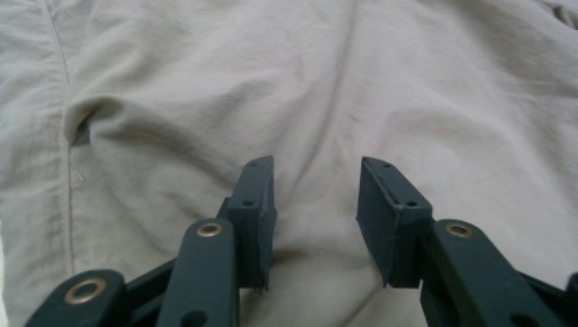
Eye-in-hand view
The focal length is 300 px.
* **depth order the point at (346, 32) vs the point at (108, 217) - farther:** the point at (346, 32)
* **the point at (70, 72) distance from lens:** 13.4cm
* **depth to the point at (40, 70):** 13.2cm
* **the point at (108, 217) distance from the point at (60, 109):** 5.3cm
